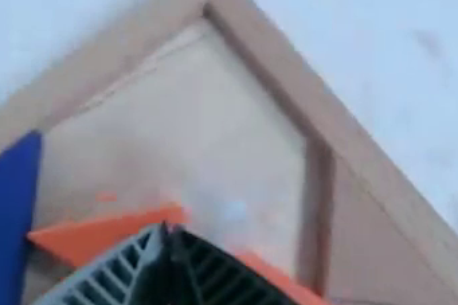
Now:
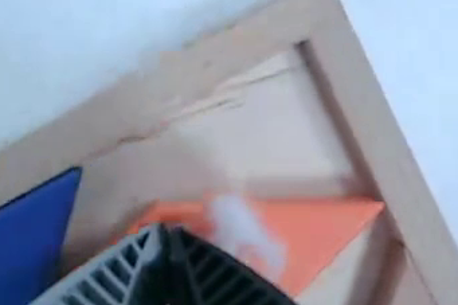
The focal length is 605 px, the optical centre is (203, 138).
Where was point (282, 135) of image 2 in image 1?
[212, 94]
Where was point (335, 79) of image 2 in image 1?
[245, 43]
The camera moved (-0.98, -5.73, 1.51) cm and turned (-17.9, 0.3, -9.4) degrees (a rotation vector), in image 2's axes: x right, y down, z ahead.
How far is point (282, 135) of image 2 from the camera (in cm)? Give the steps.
In image 1: (212, 94)
Lens distortion: small
Without the rotation = (212, 94) rotated by (17.9, -0.3, 9.4) degrees = (233, -104)
Parallax in y = -104 − 135 = -239 px
Pixels from centre = -104 − 138 = -242 px
Depth = (focal length × move down − pixels from centre × move ahead) ÷ parallax = (605 × (-5.73) − (-242) × 1.51) ÷ (-239) = (-3466.65 − (-365.42)) ÷ (-239) = -3101.23 ÷ (-239) = 13.0 cm
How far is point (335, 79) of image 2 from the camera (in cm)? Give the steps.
In image 1: (245, 43)
Lens distortion: small
Without the rotation = (245, 43) rotated by (17.9, -0.3, 9.4) degrees = (279, -158)
Parallax in y = -158 − 79 = -237 px
Pixels from centre = -158 − 138 = -296 px
Depth = (focal length × move down − pixels from centre × move ahead) ÷ parallax = (605 × (-5.73) − (-296) × 1.51) ÷ (-237) = (-3466.65 − (-446.96)) ÷ (-237) = -3019.69 ÷ (-237) = 12.7 cm
